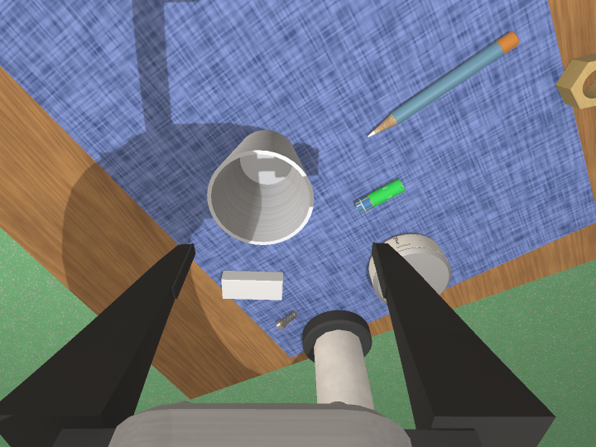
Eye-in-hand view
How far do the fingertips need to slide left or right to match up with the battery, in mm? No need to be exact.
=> right: 87
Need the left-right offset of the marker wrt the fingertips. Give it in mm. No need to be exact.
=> right: 134
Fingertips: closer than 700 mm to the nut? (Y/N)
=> Y
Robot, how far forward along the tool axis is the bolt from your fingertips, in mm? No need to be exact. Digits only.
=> 186
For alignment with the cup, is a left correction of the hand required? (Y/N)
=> Y
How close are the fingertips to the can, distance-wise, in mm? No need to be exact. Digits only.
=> 253
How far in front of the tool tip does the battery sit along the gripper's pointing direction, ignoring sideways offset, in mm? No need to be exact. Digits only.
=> 188
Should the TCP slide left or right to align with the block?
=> left
